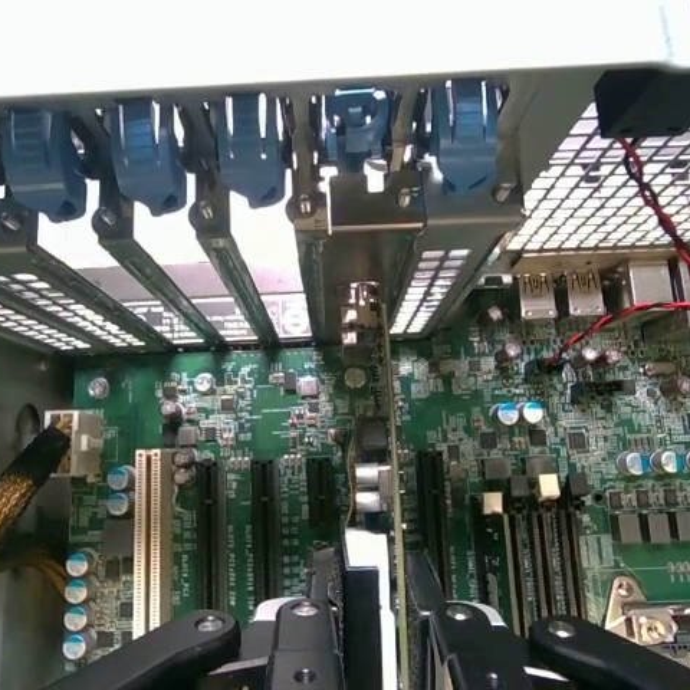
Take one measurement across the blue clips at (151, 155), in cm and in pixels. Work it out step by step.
True size ≈ 1.2 cm
Edge pixels: (114, 163), (179, 149)
Apparent size = √((179 - 114)² + (163 - 149)²) = 66 px
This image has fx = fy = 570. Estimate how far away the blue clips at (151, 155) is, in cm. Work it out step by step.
Distance = focal length · true size / apparent size = 570 · 1.2 / 66 = 10.4 cm
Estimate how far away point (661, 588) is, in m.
0.201
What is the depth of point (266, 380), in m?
0.220
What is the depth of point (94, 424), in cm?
20.8
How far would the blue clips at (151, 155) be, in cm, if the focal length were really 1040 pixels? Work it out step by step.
Distance = focal length · true size / apparent size = 1040 · 1.2 / 66 = 18.9 cm
